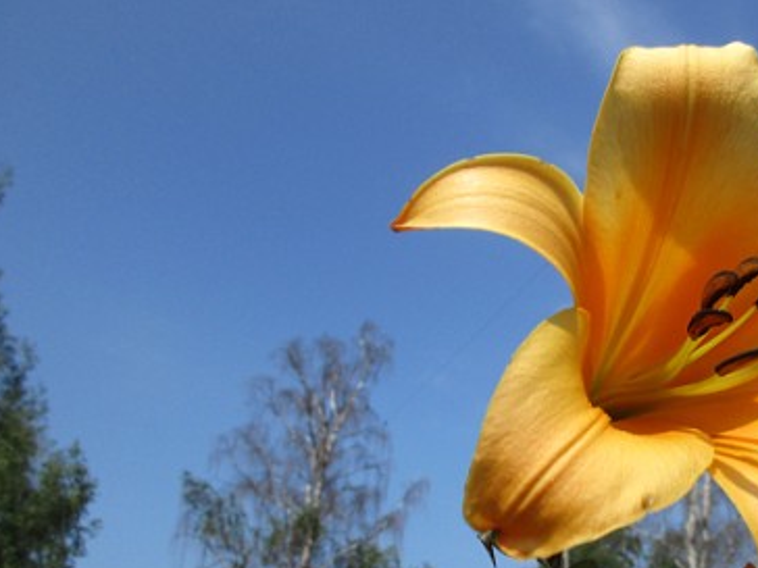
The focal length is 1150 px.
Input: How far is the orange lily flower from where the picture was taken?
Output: ~36.0 centimeters
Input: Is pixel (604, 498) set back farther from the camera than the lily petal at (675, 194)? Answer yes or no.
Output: no
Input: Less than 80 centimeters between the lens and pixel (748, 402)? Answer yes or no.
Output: yes
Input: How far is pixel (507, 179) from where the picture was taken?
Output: ~31.9 centimeters
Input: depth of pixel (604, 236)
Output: ~34.4 centimeters
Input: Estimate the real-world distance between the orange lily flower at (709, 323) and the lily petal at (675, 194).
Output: ~4.2 centimeters
